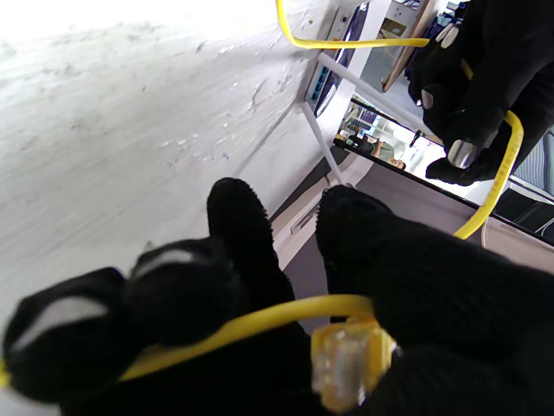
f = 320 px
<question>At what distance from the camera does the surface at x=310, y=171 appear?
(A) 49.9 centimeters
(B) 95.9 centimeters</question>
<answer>B</answer>
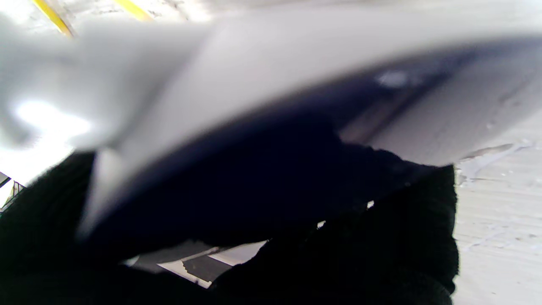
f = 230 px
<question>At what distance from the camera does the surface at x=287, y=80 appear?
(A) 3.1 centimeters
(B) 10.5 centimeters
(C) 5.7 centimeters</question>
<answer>B</answer>
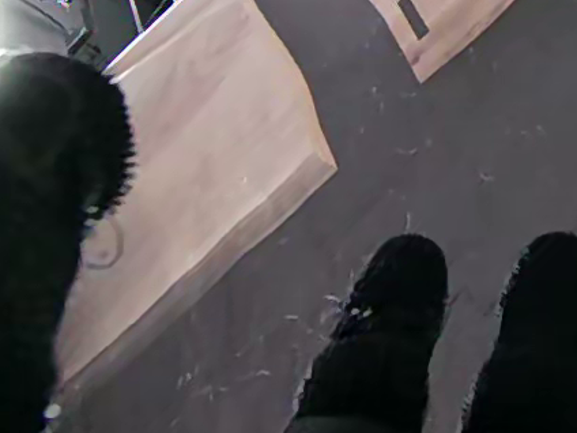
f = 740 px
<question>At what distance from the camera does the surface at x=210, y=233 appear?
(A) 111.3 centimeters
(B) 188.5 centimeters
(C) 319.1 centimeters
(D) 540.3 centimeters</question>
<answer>A</answer>
